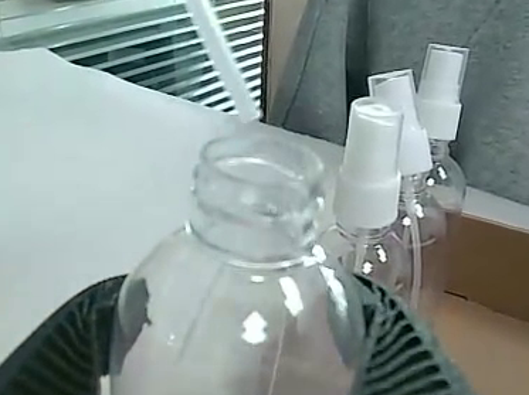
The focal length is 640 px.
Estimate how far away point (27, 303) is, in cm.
35.2
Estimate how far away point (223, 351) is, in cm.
11.4
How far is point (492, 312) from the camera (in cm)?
36.3
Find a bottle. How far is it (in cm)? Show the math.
Location: (240, 329)
Endpoints: (114, 327), (364, 331)
Size in pixels = √((364 - 114)² + (331 - 327)²) = 250 px
Physical size ≈ 4.6 cm
Distance = focal length · physical size / size in pixels = 640 · 4.6 / 250 = 11.8 cm
